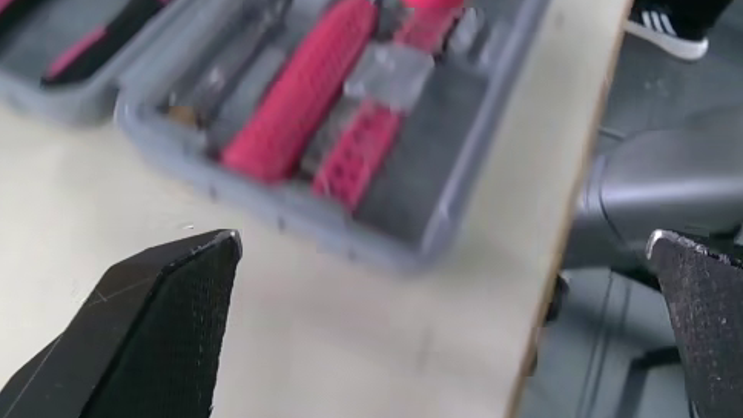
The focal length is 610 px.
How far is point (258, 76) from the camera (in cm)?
22.9
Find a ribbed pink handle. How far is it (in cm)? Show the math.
Pixel: (298, 91)
Edges: (281, 70), (331, 106)
Apparent size = sqrt((331 - 281)^2 + (106 - 70)^2) = 62 px
Real size ≈ 2.3 cm
Distance = focal length * real size / apparent size = 610 * 2.3 / 62 = 22.6 cm
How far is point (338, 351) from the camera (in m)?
0.190
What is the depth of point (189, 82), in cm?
21.9
